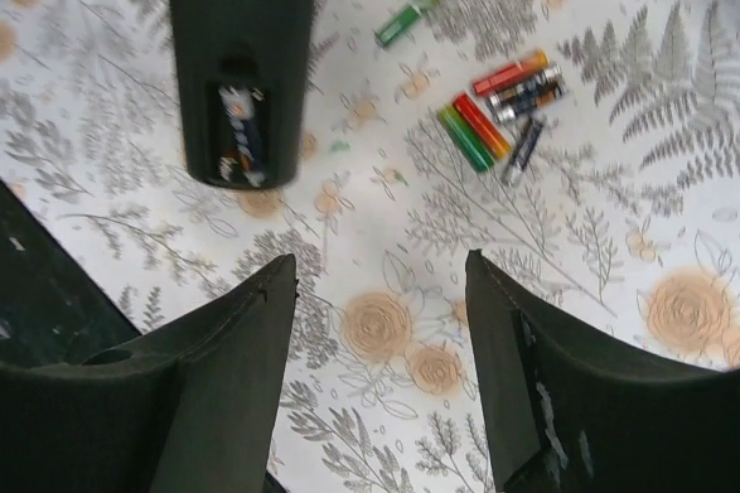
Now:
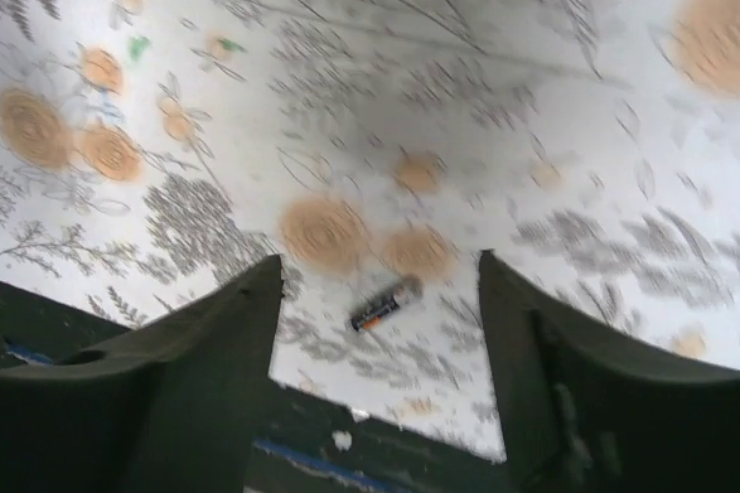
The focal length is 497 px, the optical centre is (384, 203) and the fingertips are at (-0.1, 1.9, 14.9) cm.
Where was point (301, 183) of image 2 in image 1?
[386, 281]
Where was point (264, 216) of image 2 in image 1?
[341, 291]
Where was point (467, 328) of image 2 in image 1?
[439, 450]
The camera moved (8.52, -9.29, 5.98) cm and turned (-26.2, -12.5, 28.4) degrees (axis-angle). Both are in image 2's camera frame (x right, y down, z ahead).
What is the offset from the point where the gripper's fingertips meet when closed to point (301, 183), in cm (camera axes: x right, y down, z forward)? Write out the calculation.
Same point in image 1: (386, 281)
Lens distortion: small
Without the rotation = (386, 281) rotated by (26.2, 12.5, -28.4) degrees = (477, 16)
Disparity in x = 477 - 301 = 176 px
Pixels from centre = 477 - 384 = 93 px
Depth = (focal length × move right - pixels from centre × move ahead) / disparity = (497 × 8.52 - 93 × 5.98) / 176 = (4234.44 - 556.14) / 176 = 3678.3 / 176 = 20.9 cm
Right of the camera = (x - centre x) × depth / focal length = (301 - 384) × 20.9 / 497 = -3.5 cm
Down from the camera = (y - centre y) × depth / focal length = (183 - 203) × 20.9 / 497 = -0.8 cm
Offset = (right, down, depth) - fingertips = (-3.5, -0.8, 20.9) - (-0.1, 1.9, 14.9) = (-3.4, -2.7, 6.0) cm
If I closed now, would that point be between the fingertips? no
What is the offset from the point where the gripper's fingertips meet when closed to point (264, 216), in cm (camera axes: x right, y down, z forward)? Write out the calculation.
Same point in image 1: (341, 291)
Lens distortion: small
Without the rotation = (341, 291) rotated by (26.2, 12.5, -28.4) degrees = (439, 50)
Disparity in x = 439 - 264 = 175 px
Pixels from centre = 439 - 384 = 55 px
Depth = (focal length × move right - pixels from centre × move ahead) / disparity = (497 × 8.52 - 55 × 5.98) / 175 = (4234.44 - 328.9) / 175 = 3905.54 / 175 = 22.3 cm
Right of the camera = (x - centre x) × depth / focal length = (264 - 384) × 22.3 / 497 = -5.4 cm
Down from the camera = (y - centre y) × depth / focal length = (216 - 203) × 22.3 / 497 = 0.6 cm
Offset = (right, down, depth) - fingertips = (-5.4, 0.6, 22.3) - (-0.1, 1.9, 14.9) = (-5.3, -1.3, 7.4) cm
If I closed now, would that point be between the fingertips? no
